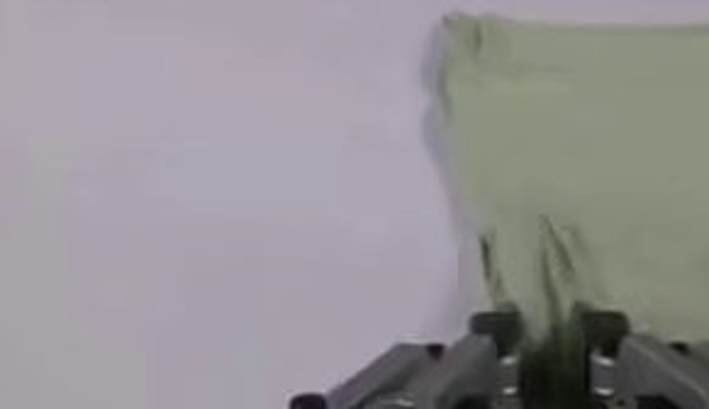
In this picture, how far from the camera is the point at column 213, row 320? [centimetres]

33.3 centimetres.

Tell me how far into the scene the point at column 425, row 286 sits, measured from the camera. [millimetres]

337 millimetres.

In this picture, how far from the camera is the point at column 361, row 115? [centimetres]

43.3 centimetres.

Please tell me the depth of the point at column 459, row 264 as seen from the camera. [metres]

0.345 metres.

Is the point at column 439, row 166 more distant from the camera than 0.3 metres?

Yes.

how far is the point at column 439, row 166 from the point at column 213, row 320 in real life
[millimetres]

130 millimetres.

